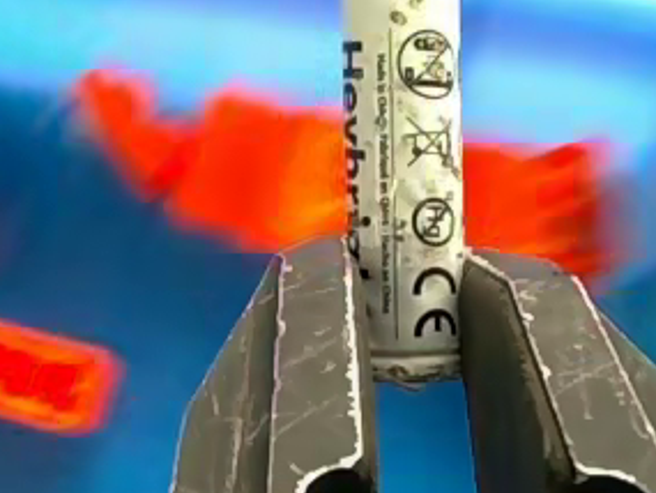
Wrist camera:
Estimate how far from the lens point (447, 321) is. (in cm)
around 10.1 cm
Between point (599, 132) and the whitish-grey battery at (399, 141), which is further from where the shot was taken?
point (599, 132)
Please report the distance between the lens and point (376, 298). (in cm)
around 10.1 cm
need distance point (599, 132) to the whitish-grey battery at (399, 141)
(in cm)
around 11.8 cm
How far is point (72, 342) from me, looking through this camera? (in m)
around 0.214 m
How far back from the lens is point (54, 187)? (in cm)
around 22.8 cm
